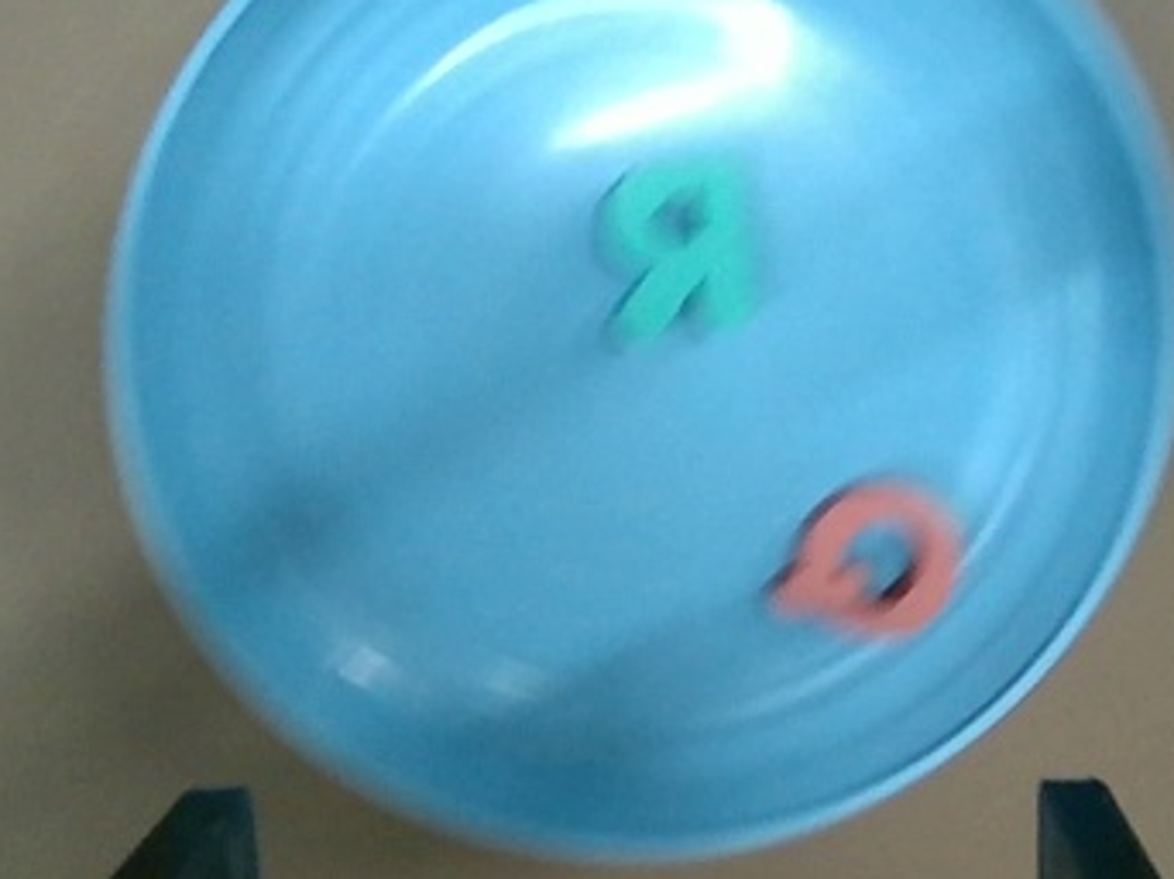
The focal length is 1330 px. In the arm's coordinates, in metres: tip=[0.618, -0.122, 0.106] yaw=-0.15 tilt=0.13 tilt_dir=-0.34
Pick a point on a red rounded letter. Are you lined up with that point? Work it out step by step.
Red rounded letter: pixel (870, 557)
Spot straight below the gripper: (610, 543)
Gap right in the image ≈ 0.053 m
Gap up in the image ≈ -0.005 m
Image right, in the arm's axes = (cos(yaw), sin(yaw)) = (cos(-0.15), sin(-0.15)) = (0.989, -0.149)
Image up, in the arm's axes = (-sin(yaw), cos(yaw)) = (0.149, 0.989)
Move = gap right * image right + gap up * image up = 0.053 * (0.989, -0.149) + (-0.005) * (0.149, 0.989) = (0.052, -0.013) m
New position = tip + move = (0.618, -0.122) + (0.052, -0.013) = (0.670, -0.135) m
Distance to move = sqrt(0.052^2 + (-0.013)^2) = 0.054 m
Lined up (within 0.02 m)? 0.054 >= 0.02, so no
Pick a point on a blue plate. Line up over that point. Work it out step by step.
Blue plate: pixel (324, 145)
Spot straight below the gripper: (610, 543)
Gap right in the image ≈ -0.051 m
Gap up in the image ≈ 0.080 m
Image right, in the arm's axes = (cos(yaw), sin(yaw)) = (cos(-0.15), sin(-0.15)) = (0.989, -0.149)
Image up, in the arm's axes = (-sin(yaw), cos(yaw)) = (0.149, 0.989)
Move = gap right * image right + gap up * image up = -0.051 * (0.989, -0.149) + 0.080 * (0.149, 0.989) = (-0.039, 0.087) m
New position = tip + move = (0.618, -0.122) + (-0.039, 0.087) = (0.579, -0.035) m
Distance to move = sqrt((-0.039)^2 + 0.087^2) = 0.095 m
Lined up before moving (within 0.02 m)? 0.095 >= 0.02, so no
